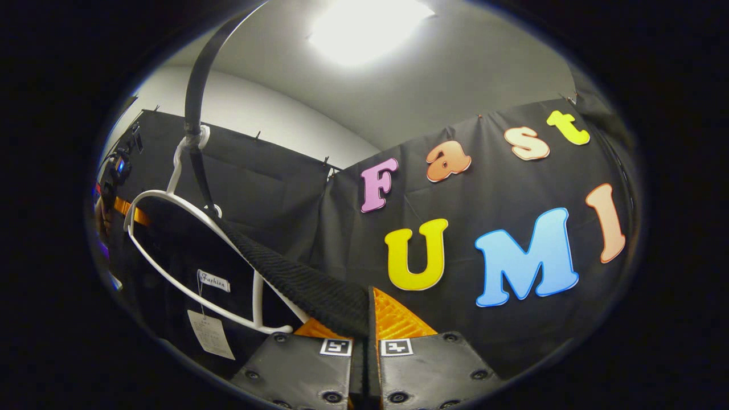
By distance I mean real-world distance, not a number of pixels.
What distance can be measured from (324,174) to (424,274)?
1.317 meters

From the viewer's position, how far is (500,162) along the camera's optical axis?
0.559m

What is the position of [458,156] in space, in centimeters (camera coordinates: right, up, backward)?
(42.0, 26.8, -72.4)

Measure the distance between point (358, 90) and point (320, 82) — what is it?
1.351ft

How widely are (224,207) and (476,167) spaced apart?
4.391 feet

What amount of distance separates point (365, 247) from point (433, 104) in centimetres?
199.4

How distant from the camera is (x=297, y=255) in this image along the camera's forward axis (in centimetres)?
118.9

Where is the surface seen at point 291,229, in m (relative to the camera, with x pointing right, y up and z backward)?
(-0.534, -0.164, -1.228)

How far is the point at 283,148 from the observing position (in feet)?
4.262

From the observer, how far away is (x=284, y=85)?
4.330 ft

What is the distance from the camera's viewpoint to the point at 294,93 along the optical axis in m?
1.484

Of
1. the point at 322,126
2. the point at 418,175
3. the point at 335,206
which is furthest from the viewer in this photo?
the point at 322,126

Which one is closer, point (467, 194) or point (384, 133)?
point (467, 194)

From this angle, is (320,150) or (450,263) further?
(320,150)

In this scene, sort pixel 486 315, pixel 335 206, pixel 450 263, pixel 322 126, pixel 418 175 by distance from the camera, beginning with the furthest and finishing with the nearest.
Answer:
1. pixel 322 126
2. pixel 335 206
3. pixel 418 175
4. pixel 450 263
5. pixel 486 315

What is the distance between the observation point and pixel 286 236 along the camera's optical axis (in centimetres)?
118.6

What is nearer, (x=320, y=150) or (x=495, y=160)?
(x=495, y=160)

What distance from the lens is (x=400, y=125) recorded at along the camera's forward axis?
2.256m

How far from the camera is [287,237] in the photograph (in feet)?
3.897

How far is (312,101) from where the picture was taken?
167.0 cm

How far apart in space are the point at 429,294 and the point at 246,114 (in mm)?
1865

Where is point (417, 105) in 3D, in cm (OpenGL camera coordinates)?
(61.2, 139.9, -180.3)

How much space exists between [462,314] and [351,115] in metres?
2.373
